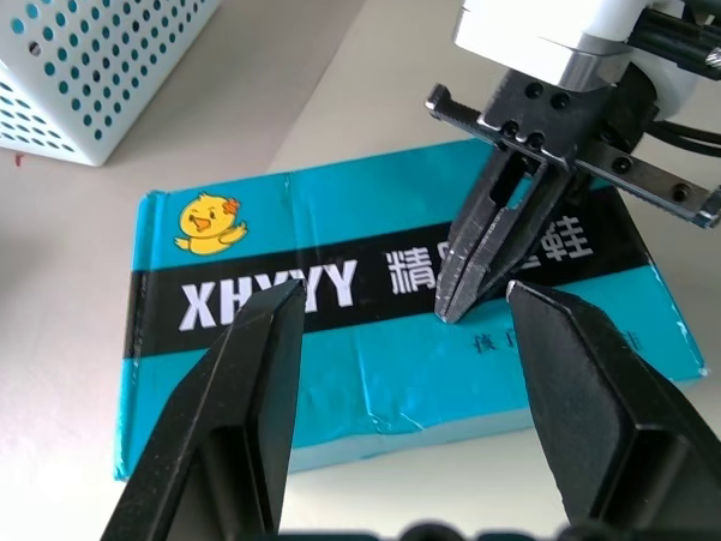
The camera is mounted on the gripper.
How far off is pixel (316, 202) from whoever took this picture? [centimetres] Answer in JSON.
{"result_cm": 23.0}

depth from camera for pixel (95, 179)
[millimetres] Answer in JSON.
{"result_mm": 376}

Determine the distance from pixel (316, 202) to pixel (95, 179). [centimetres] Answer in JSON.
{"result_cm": 24.2}

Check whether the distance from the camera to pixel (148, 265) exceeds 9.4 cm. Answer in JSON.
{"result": true}

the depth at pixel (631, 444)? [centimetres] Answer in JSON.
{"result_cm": 6.2}

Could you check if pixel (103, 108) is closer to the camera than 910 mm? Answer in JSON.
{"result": true}

